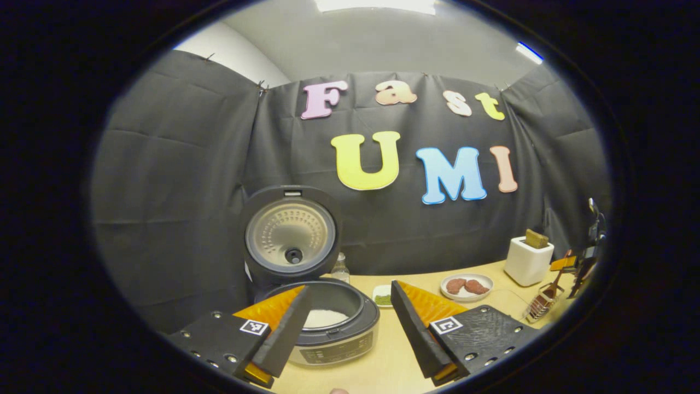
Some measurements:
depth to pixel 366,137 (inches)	34.0
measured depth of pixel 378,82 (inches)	34.7
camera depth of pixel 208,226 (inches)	23.8
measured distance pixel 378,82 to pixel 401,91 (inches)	6.9
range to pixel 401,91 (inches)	33.1
